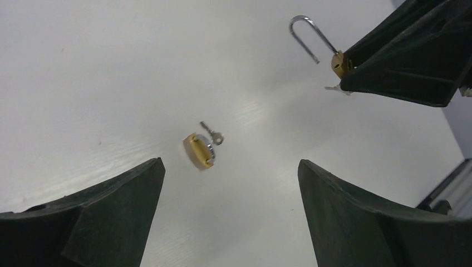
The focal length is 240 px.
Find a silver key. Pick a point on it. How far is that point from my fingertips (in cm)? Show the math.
Where the fingertips would meet: pixel (231, 162), depth: about 14.9 cm
Silver key: pixel (217, 136), depth: about 35.2 cm
Forward = object depth - fingertip depth = 35.2 - 14.9 = 20.3 cm
Right of the fingertips: about -2.7 cm
Down from the fingertips: about -1.7 cm
Total distance = sqrt(forward^2 + right^2 + down^2) = sqrt(20.3^2 + (-2.7)^2 + (-1.7)^2) = 20.5 cm
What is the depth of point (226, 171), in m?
0.35
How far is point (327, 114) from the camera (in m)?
0.45
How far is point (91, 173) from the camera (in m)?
0.28
